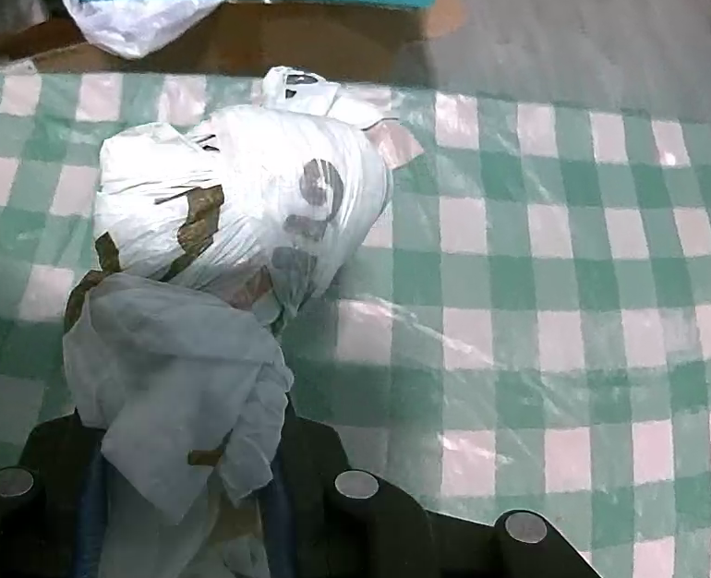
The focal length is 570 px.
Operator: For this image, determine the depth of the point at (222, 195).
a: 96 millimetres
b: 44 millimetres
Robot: a
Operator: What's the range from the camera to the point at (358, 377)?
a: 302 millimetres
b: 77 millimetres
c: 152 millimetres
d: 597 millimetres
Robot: a
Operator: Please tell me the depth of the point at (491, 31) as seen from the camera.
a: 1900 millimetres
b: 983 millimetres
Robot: b
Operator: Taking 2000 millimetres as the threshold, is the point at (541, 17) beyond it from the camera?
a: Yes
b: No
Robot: b
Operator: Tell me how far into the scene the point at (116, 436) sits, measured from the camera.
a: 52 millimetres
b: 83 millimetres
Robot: b
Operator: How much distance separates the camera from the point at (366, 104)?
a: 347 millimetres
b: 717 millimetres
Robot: a
